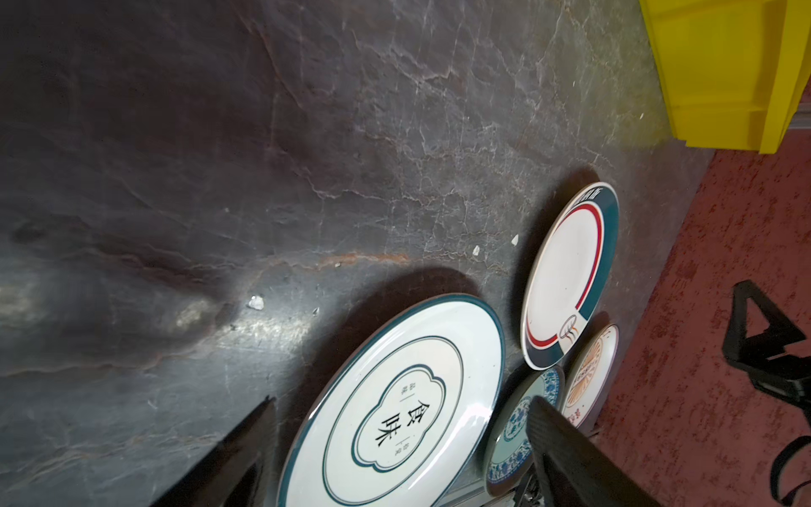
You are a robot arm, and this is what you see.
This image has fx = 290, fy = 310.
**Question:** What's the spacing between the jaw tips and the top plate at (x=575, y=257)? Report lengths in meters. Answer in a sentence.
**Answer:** The top plate at (x=575, y=257) sits 0.281 m from the gripper's fingertips.

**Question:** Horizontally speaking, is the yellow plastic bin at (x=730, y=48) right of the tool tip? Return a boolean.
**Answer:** True

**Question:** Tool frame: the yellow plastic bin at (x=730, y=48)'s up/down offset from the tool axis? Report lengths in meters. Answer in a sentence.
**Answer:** The up/down move of the end effector in its own frame that lines it up with the yellow plastic bin at (x=730, y=48) is 0.125 m up.

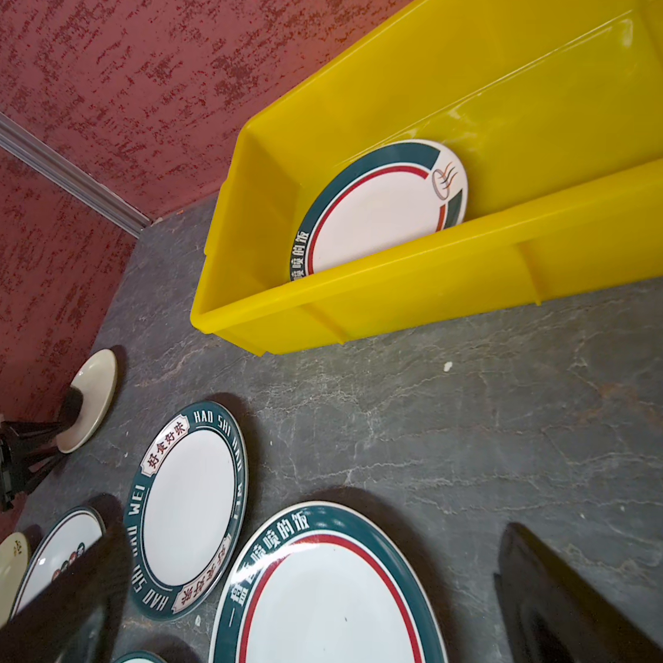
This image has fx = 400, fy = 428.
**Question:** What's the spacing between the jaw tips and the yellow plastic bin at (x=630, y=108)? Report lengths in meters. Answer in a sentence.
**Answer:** The yellow plastic bin at (x=630, y=108) sits 0.347 m from the gripper's fingertips.

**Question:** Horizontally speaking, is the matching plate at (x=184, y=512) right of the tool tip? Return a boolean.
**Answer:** False

